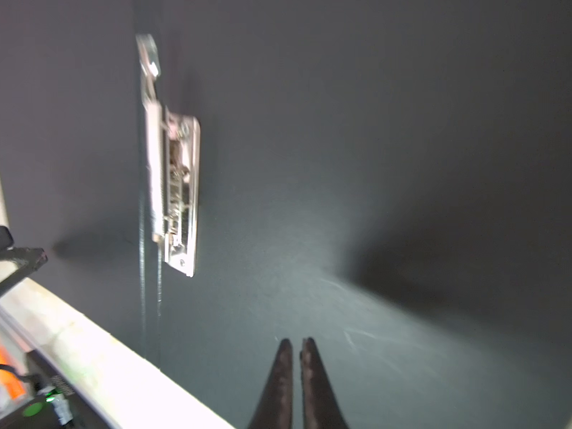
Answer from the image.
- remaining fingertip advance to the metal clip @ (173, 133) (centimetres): 9.2
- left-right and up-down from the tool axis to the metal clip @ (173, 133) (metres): 0.074 left; 0.064 up
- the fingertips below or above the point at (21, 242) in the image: below
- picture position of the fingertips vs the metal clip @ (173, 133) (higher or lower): lower
